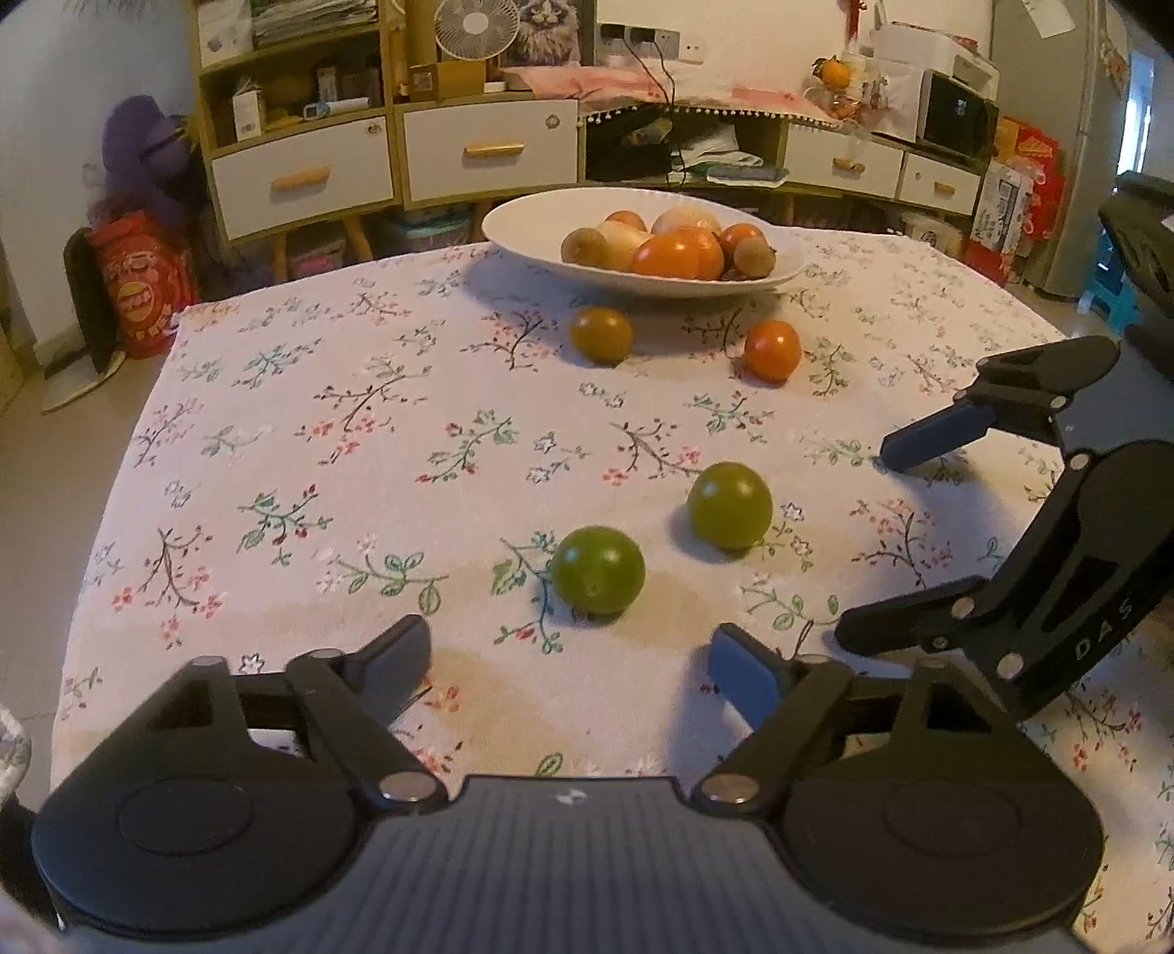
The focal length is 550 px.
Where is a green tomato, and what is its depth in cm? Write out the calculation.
Location: (596, 564)
Edge pixels: (556, 549), (639, 591)
Apparent size = √((639 − 556)² + (591 − 549)²) = 93 px
Physical size ≈ 2.8 cm
Distance from the camera = focal length × physical size ÷ apparent size = 550 × 2.8 ÷ 93 = 16.6 cm
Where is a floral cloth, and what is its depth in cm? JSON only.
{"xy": [356, 448], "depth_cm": 21.9}
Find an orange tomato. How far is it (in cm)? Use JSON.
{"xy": [772, 356], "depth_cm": 25.5}
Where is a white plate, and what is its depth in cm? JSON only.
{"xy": [532, 227], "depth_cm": 34.8}
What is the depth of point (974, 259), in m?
1.415
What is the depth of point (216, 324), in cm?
31.4
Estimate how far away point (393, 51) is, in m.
0.758
